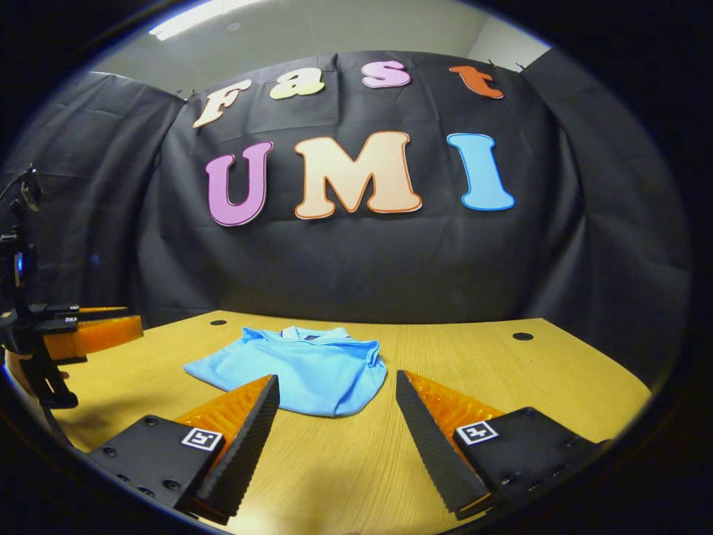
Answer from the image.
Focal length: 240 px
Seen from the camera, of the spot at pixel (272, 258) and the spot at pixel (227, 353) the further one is the spot at pixel (272, 258).
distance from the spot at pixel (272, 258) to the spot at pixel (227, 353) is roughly 37 cm
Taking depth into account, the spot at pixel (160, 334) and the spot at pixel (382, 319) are 64 cm apart.
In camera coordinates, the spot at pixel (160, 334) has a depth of 46 cm.
